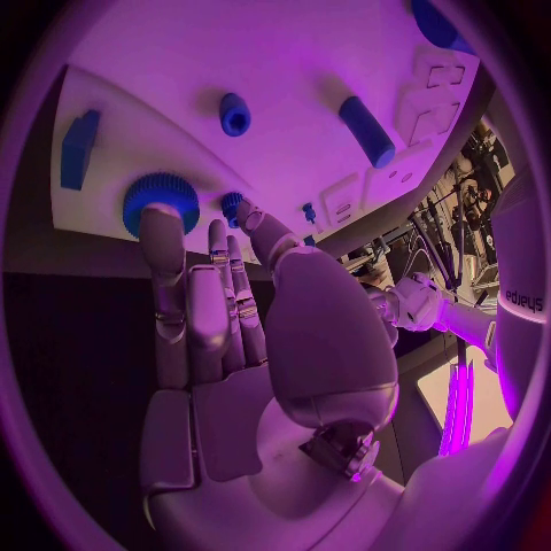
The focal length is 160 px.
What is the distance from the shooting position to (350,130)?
0.237ft

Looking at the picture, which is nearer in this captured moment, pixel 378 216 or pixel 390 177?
pixel 390 177

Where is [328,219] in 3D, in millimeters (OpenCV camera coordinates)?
(94, -73, 238)

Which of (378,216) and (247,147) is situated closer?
(247,147)

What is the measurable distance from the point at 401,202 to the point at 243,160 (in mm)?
409

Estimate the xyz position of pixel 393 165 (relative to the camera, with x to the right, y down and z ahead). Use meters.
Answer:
(0.154, -0.111, 0.141)

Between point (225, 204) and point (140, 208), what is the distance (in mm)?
69

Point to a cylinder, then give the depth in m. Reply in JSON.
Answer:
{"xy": [366, 129], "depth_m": 0.062}

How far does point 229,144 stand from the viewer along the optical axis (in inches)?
2.93

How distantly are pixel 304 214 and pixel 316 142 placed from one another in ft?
0.369

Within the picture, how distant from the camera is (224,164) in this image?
97 mm

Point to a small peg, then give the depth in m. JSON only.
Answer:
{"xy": [234, 113], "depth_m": 0.048}

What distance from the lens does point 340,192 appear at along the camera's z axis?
168mm

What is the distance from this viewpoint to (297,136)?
3.36 inches

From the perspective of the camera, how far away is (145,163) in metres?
0.067

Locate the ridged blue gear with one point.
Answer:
(160, 199)

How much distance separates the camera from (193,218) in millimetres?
117

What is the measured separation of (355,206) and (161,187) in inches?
9.82

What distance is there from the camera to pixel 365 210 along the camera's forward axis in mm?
260

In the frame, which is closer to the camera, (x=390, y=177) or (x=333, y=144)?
(x=333, y=144)
